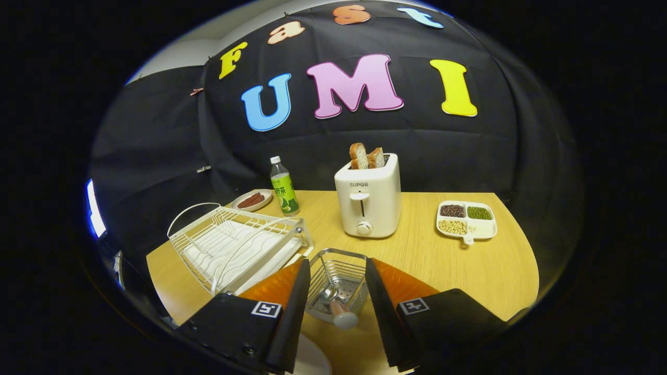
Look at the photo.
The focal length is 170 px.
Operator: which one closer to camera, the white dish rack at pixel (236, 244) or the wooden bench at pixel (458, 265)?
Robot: the wooden bench
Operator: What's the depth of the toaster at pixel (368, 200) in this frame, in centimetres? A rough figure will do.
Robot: around 32 cm
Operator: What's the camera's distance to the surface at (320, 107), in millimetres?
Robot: around 595 mm
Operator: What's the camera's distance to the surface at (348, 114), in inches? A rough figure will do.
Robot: around 23 in
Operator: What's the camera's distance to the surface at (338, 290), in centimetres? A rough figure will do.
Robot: around 24 cm
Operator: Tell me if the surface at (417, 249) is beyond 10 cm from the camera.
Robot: yes
